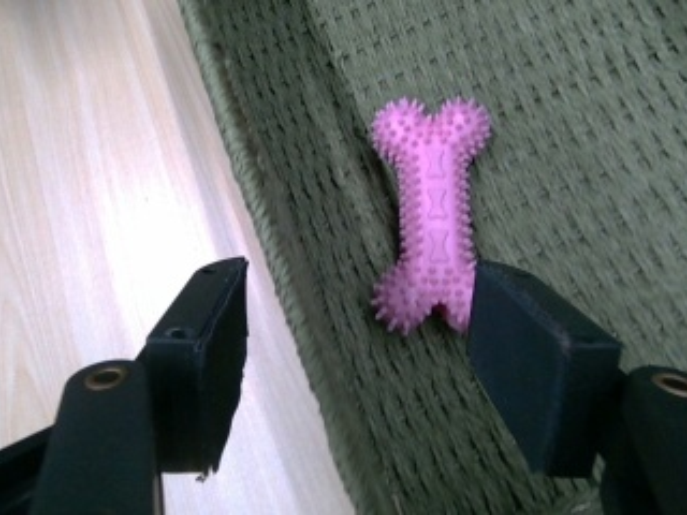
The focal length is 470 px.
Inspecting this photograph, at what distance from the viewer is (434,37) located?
0.905 ft

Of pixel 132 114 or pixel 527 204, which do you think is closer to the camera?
pixel 527 204

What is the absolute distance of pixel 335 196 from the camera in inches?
10.11

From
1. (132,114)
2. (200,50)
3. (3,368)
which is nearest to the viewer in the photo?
(200,50)

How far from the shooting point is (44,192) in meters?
0.283

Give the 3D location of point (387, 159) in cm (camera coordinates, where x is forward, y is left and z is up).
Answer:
(24.9, -2.3, 5.2)

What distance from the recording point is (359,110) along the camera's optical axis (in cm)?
26.8

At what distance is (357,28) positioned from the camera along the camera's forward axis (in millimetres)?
283

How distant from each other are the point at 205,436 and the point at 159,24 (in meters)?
0.315

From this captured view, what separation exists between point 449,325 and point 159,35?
0.858ft

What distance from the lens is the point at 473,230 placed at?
0.247 meters

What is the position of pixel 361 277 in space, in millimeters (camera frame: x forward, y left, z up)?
(243, -9, -11)

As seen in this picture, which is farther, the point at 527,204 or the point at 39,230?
the point at 39,230

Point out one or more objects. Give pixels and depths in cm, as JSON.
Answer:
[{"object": "pink spiky bone-shaped toy", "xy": [430, 211], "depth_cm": 22.0}]

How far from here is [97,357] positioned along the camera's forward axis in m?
0.253

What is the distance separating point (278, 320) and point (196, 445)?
0.579ft

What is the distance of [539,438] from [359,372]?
0.158 metres

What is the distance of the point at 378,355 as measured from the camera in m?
0.232
